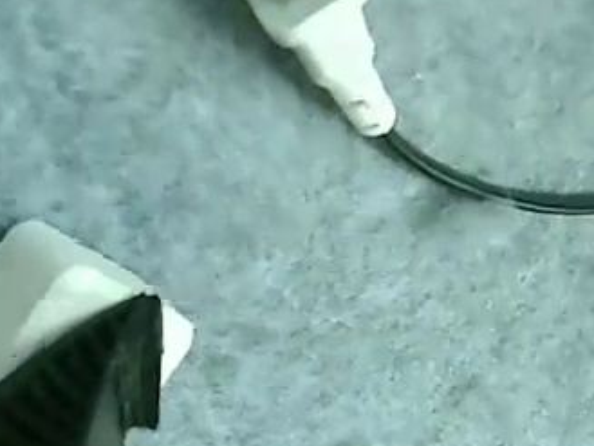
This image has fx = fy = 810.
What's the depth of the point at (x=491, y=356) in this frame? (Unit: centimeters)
19.2 centimeters
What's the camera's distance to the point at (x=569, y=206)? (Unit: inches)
7.1 inches
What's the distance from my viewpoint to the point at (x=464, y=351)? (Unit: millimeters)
185 millimeters
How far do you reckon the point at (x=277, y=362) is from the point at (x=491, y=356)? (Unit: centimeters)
5.9 centimeters
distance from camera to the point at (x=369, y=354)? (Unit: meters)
0.170 meters
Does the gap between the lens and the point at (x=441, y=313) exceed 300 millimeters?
No
